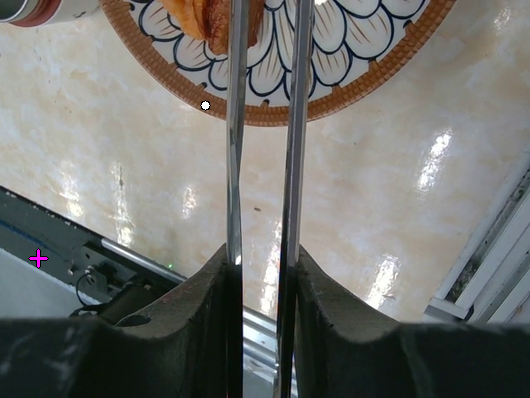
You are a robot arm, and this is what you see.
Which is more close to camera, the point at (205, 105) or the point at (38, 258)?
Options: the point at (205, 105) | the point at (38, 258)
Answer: the point at (205, 105)
